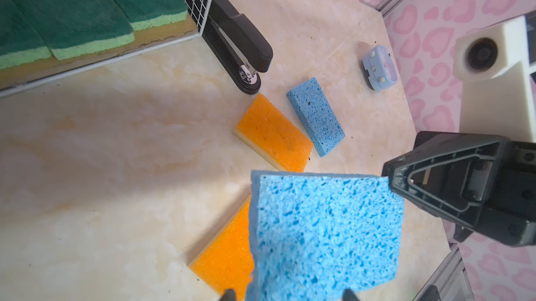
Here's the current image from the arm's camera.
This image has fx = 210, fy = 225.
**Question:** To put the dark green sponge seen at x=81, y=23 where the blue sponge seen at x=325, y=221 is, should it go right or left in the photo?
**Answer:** right

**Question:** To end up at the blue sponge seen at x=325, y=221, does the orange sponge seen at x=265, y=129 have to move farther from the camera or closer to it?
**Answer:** closer

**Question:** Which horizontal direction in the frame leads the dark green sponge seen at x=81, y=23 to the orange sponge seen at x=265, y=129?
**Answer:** right

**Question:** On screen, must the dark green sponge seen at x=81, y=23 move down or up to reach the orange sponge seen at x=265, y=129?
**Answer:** down

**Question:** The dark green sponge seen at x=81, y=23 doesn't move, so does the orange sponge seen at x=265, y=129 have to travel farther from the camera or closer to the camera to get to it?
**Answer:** closer

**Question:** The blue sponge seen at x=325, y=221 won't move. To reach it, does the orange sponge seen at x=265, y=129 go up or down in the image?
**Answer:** down

